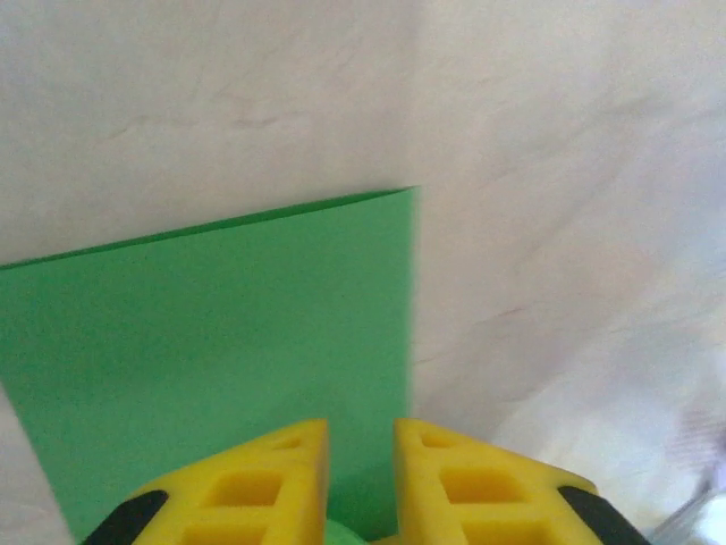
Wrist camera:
How far away from the viewer does the spot at column 177, row 419 sit? In m, please. Just the number.
0.107

Tell me the distance from the viewpoint to the spot at column 145, row 233. In m, please. Just the number.
0.090

Give the depth of the spot at column 330, row 462 relative to the camera. In m, please. Just the number.
0.143

Work out whether the spot at column 655, row 66 or the spot at column 246, row 206 is the more distant one.
spot at column 655, row 66

Does the camera see the spot at column 514, row 70 at a greater distance than the spot at column 584, row 401? Reply YES or NO.
NO

